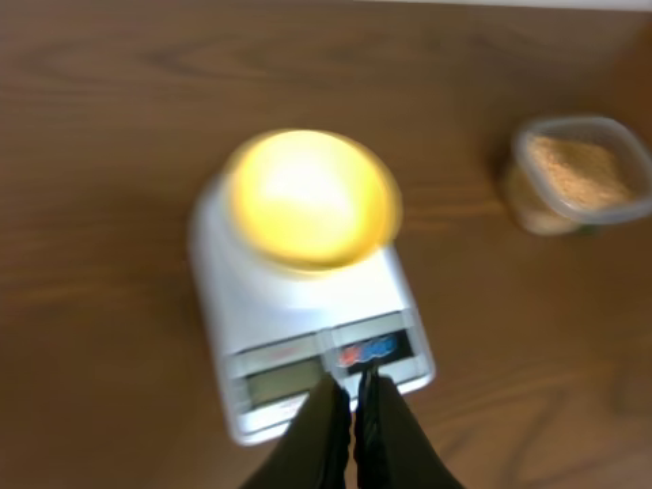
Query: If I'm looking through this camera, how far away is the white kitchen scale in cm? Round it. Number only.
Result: 32
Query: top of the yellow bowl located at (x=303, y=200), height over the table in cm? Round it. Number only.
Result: 9
